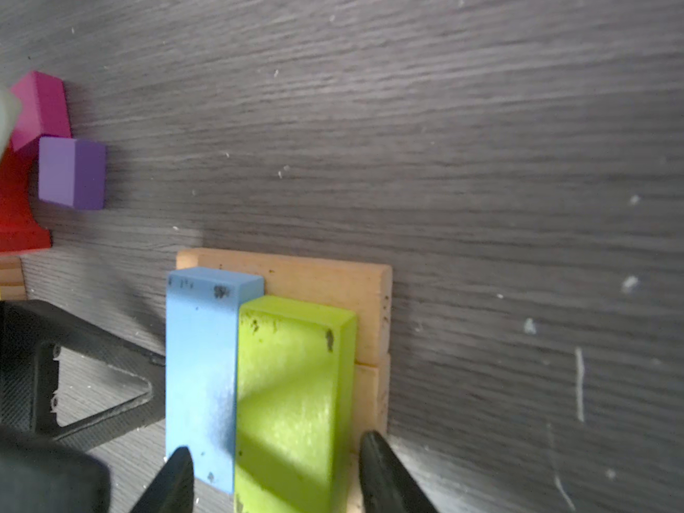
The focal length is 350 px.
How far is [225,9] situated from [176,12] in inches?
0.98

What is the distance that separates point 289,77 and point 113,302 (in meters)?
0.127

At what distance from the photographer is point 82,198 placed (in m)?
0.140

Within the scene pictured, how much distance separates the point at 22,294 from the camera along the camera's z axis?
18.0 cm

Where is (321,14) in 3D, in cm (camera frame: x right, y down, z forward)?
(-0.7, -7.1, 10.9)

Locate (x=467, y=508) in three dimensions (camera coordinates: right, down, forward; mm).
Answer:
(34, 66, 109)

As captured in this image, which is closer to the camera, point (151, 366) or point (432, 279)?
point (432, 279)

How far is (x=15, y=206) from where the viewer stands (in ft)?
0.544

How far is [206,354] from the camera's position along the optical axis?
0.101 m

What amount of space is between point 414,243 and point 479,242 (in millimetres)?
16

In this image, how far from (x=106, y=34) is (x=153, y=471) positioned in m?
0.191

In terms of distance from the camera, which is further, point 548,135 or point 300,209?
point 300,209

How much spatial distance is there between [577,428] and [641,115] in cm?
6.9

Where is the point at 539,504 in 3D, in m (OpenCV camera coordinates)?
(0.049, 0.059, 0.103)

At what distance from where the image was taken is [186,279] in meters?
0.102

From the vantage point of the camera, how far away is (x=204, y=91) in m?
0.126

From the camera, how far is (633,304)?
0.093 meters

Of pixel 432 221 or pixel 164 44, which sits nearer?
pixel 432 221

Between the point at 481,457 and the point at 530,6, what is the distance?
11.0 centimetres

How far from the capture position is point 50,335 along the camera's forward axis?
0.123 m

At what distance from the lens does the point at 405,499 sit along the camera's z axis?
0.073 meters
